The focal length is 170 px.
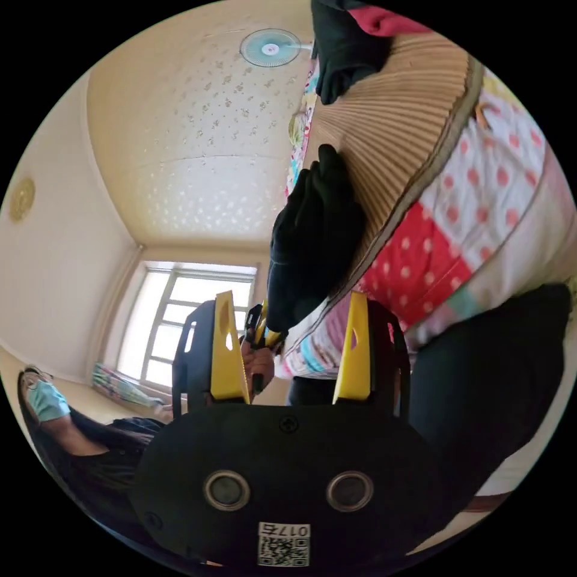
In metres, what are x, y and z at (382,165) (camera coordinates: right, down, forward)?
(0.113, -0.153, 0.146)

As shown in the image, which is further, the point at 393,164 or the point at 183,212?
the point at 183,212

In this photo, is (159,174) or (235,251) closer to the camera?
(159,174)

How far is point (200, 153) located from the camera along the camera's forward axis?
1209mm

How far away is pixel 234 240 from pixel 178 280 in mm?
1177

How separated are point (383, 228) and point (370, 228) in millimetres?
28

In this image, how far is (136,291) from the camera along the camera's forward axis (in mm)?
2179

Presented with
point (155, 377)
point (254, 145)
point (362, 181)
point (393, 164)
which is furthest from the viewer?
point (155, 377)

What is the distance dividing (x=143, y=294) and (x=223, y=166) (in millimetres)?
2401

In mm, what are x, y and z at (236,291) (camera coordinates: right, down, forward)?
(-784, -46, 2490)

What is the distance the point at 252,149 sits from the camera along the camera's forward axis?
4.080 feet

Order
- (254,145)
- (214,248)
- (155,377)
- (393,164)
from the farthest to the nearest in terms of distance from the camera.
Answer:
(214,248) → (155,377) → (254,145) → (393,164)

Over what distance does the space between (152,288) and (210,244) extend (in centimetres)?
127.4

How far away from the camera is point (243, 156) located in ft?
4.280

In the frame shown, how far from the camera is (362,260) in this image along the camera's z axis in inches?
7.76

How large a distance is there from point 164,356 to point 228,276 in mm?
1548

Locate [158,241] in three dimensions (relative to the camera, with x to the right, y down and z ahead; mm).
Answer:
(-2199, -896, 2265)

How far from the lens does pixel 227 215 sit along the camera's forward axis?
1985 mm

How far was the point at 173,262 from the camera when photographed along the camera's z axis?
2.325 m

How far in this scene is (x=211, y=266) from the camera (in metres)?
2.435

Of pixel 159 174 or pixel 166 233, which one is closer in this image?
pixel 159 174

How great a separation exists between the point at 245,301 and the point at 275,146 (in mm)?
2001

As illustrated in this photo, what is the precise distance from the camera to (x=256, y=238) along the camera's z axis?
237.6 centimetres
